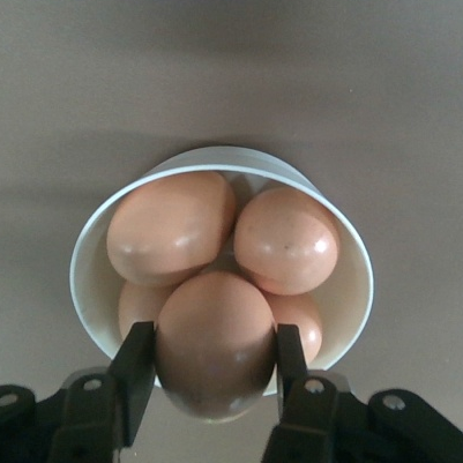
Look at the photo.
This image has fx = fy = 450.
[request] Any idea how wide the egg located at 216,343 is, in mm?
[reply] 38 millimetres.
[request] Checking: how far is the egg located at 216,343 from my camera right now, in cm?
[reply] 13.6 centimetres.
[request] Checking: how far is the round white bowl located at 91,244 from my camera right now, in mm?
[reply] 173 millimetres.
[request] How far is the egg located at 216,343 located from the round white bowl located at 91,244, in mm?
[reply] 68 millimetres.
